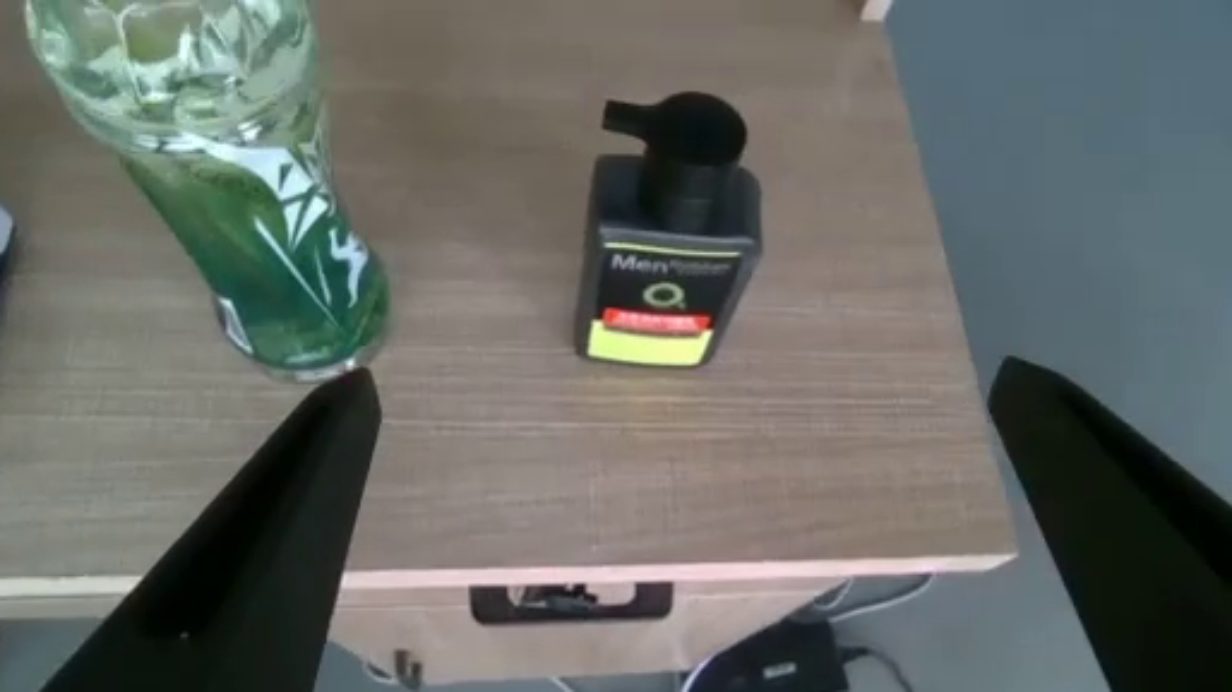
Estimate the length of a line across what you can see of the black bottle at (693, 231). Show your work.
Real size ≈ 6.4 cm
Edges: (590, 220), (759, 239)
Size in pixels = √((759 - 590)² + (239 - 220)²) = 170 px
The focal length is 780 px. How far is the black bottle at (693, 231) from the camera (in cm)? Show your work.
Depth = focal length · real size / size in pixels = 780 · 6.4 / 170 = 29.4 cm
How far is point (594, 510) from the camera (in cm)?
34.6
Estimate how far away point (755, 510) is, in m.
0.357
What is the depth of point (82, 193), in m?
0.362
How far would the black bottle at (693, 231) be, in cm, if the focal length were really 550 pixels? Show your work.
Depth = focal length · real size / size in pixels = 550 · 6.4 / 170 = 20.7 cm
